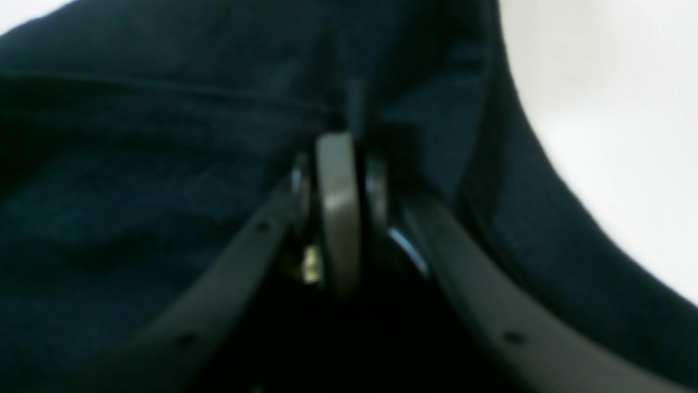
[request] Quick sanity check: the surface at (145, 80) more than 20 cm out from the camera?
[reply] No
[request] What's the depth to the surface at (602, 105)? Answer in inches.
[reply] 5.5 in
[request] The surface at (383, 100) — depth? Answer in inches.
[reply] 4.9 in
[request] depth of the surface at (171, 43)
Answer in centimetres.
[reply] 13.7 cm
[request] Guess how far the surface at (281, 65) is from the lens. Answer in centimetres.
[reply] 13.3 cm
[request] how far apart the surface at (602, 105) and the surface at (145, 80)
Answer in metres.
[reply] 0.155 m
